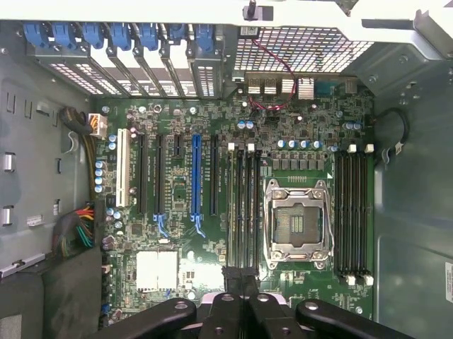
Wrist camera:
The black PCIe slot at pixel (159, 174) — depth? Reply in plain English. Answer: Approximately 12.5 inches.
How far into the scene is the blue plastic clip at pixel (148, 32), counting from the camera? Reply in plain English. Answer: Close to 7.8 inches.
